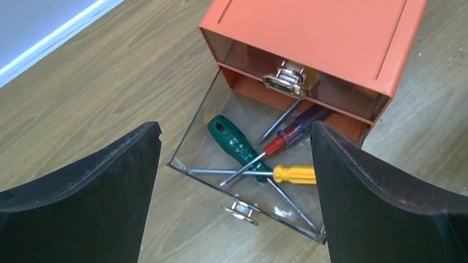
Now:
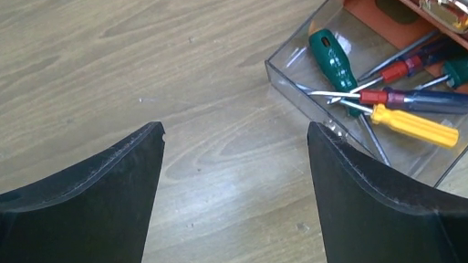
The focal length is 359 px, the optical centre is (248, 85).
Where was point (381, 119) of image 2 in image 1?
[282, 179]
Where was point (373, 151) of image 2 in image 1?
[287, 205]
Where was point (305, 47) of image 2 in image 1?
[206, 136]
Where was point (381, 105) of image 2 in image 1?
[278, 167]
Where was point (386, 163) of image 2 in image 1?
[302, 213]
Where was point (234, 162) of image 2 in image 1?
[175, 256]
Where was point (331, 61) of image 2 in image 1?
[230, 141]
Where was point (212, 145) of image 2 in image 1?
[152, 247]
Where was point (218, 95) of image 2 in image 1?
hidden
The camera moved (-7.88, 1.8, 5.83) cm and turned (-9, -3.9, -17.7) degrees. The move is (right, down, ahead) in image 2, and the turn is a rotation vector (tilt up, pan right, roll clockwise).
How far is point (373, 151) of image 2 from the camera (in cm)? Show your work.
Same point in image 1: (287, 205)
Lens distortion: small
Without the rotation = (287, 205) rotated by (9, 3.9, 17.7) degrees = (281, 156)
Parallax in x = 281 - 373 = -92 px
Pixels from centre = 281 - 248 = 33 px
Depth = (focal length * move right - pixels from centre * move ahead) / parallax = (359 * (-7.88) - 33 * 5.83) / (-92) = (-2828.92 - 192.39) / (-92) = -3021.31 / (-92) = 32.8 cm
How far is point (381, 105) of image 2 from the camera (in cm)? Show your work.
Same point in image 1: (278, 167)
Lens distortion: small
Without the rotation = (278, 167) rotated by (9, 3.9, 17.7) degrees = (284, 119)
Parallax in x = 284 - 381 = -97 px
Pixels from centre = 284 - 248 = 36 px
Depth = (focal length * move right - pixels from centre * move ahead) / parallax = (359 * (-7.88) - 36 * 5.83) / (-97) = (-2828.92 - 209.88) / (-97) = -3038.8 / (-97) = 31.3 cm
